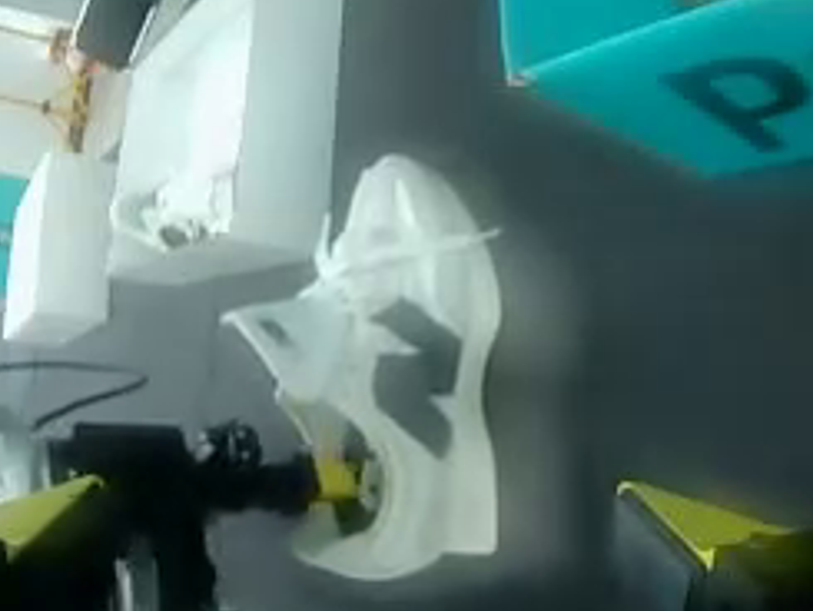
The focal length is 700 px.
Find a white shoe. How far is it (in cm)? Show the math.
Position in the image: (379, 350)
Edge pixels: (345, 226), (432, 564)
Size in the image = sqrt((432 - 345)^2 + (564 - 226)^2) = 349 px
True size ≈ 23.0 cm
Distance = focal length * true size / size in the image = 700 * 23.0 / 349 = 46.1 cm
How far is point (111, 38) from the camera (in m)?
1.735
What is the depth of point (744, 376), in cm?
30.9
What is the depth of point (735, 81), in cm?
22.8
